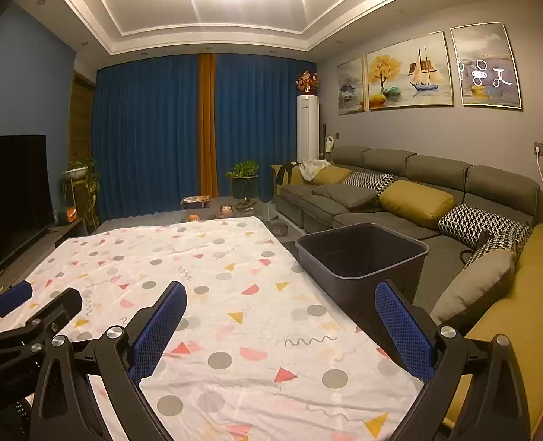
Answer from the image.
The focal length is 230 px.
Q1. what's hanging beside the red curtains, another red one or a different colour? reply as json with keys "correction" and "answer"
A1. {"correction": "the curtains aren't red, they're mostly blue", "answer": "an orange-brown strip hangs between the blue curtains"}

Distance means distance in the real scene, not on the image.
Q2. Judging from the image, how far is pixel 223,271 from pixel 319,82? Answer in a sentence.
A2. The segment joining pixel 223,271 and pixel 319,82 has a length of 391.0 cm.

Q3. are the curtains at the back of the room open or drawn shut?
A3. the curtains are drawn shut.

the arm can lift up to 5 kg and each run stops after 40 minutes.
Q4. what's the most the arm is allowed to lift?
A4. it can lift up to 5 kg.

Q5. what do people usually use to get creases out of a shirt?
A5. an iron

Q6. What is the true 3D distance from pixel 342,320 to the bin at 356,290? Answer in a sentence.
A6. Measured point to point, pixel 342,320 and the bin at 356,290 are 5.2 cm apart.

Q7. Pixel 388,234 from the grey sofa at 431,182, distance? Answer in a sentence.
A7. As the crow flies, pixel 388,234 to the grey sofa at 431,182 is 158.2 cm.

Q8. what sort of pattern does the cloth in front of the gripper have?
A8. it has scattered dots, triangles, half circles and squiggly lines on a white background.

